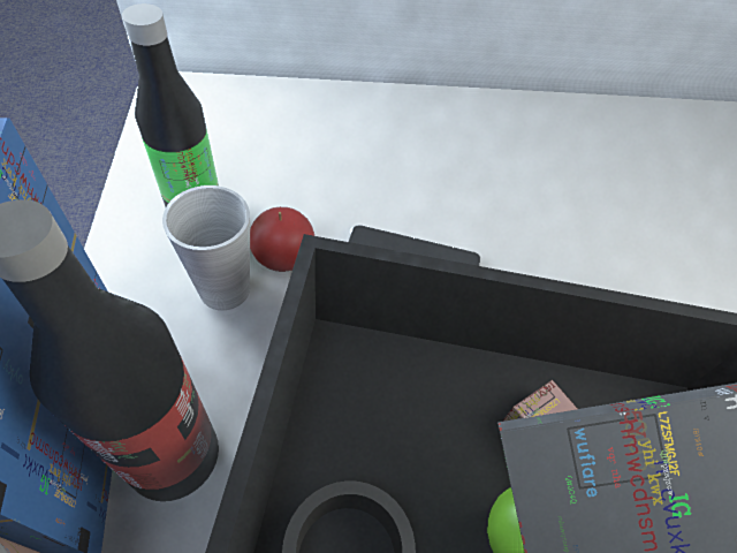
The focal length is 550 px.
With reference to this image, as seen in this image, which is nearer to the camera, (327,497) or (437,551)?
(327,497)

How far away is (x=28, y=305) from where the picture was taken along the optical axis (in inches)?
9.82

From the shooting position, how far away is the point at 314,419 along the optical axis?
49.7 cm

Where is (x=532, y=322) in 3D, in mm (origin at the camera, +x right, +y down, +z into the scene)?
(147, 41, 494)

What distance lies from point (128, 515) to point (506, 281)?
14.02 inches

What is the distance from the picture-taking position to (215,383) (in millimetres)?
513

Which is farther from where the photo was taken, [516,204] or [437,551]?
[516,204]

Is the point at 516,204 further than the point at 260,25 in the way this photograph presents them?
No

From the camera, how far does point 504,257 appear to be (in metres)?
0.62

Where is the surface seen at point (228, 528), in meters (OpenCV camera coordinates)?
(-0.084, 0.151, 0.335)

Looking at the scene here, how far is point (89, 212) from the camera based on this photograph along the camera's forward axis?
70.45 inches

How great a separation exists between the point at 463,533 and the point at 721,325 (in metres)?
0.27

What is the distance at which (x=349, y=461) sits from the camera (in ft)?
1.57

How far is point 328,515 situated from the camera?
0.45 m

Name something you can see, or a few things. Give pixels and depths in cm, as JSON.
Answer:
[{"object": "bottle", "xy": [167, 108], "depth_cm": 48.5}, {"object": "cup", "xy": [210, 227], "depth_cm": 53.2}]

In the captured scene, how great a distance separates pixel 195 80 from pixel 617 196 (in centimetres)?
57.6

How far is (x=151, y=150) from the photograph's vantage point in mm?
519

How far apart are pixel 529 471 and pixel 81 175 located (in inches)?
74.98
